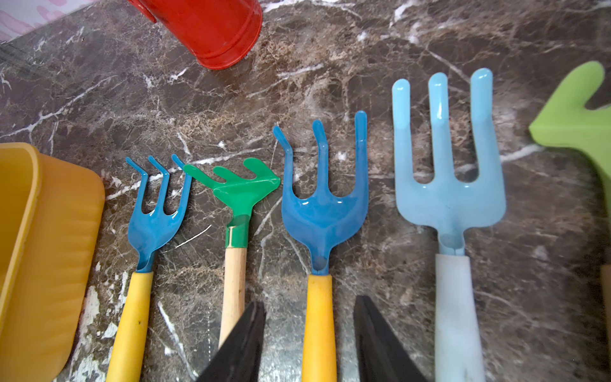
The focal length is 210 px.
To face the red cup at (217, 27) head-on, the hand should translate 88 mm left and 128 mm up.
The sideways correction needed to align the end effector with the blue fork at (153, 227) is 161 mm left.
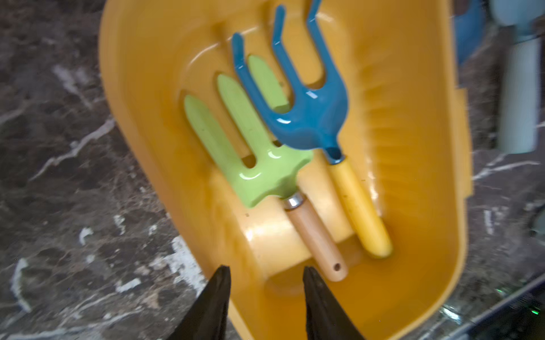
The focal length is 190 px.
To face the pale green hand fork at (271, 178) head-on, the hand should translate 4 mm right and 13 mm up.
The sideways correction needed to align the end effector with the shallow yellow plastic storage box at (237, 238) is 23 mm left.
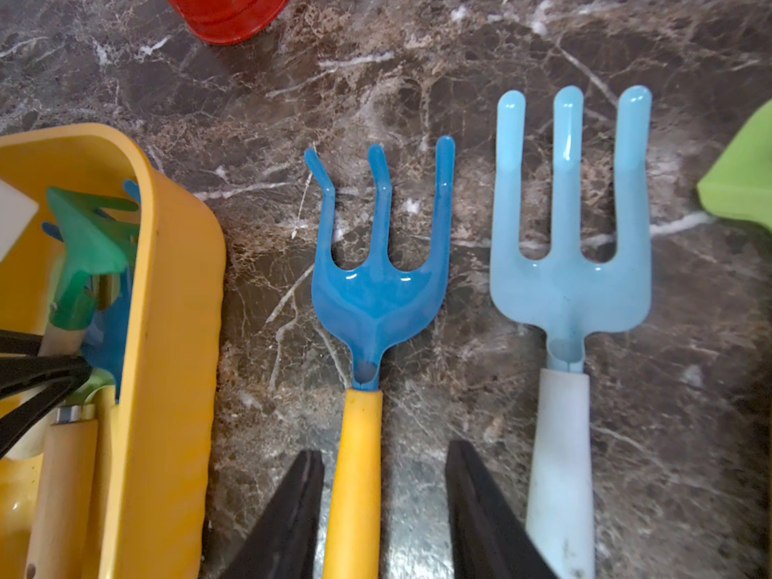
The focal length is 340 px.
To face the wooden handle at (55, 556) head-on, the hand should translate 165 mm left and 105 mm down.
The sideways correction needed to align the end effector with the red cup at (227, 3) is 96 mm left.
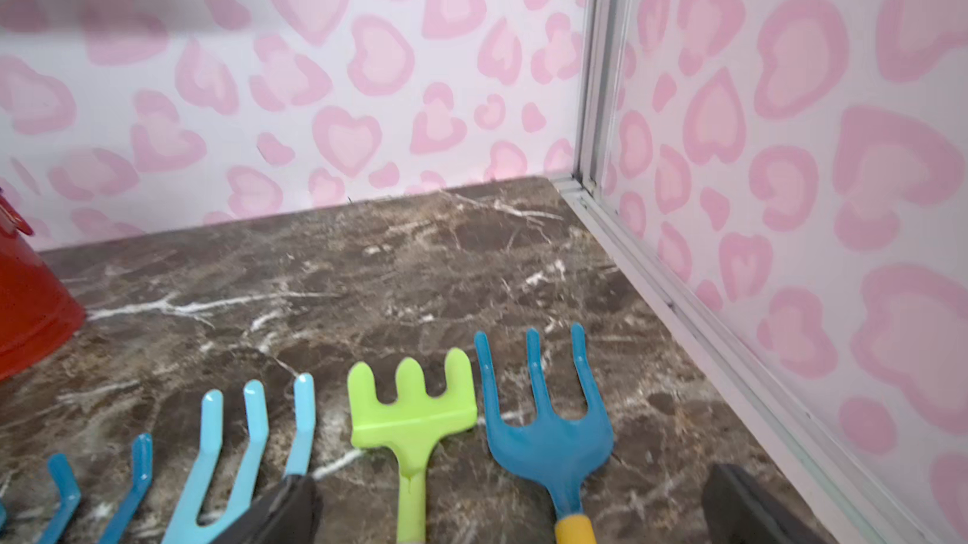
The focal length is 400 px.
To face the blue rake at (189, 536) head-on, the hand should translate 155 mm left and 102 mm down.
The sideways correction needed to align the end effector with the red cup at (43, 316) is 337 mm left.
